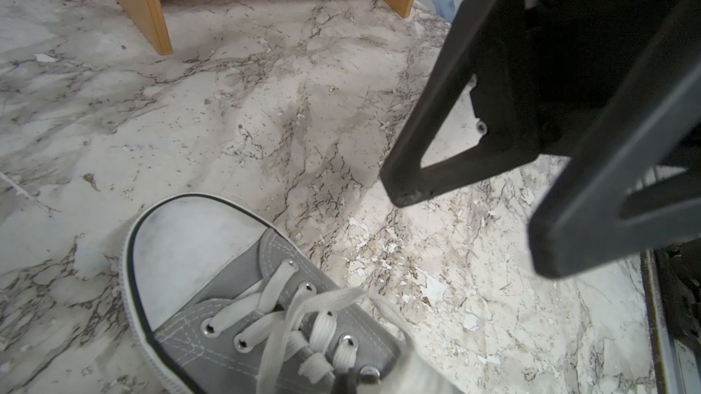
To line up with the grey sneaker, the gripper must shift left.
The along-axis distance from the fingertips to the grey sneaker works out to 0.031 metres.
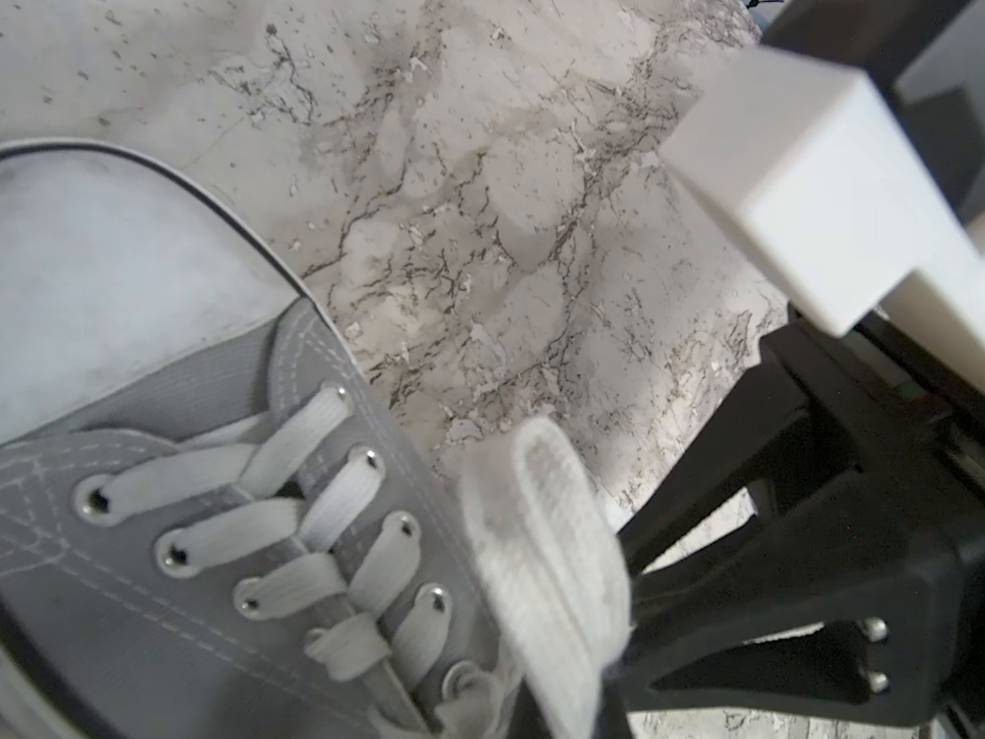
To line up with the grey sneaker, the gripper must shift left.
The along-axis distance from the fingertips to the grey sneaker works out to 0.022 metres.
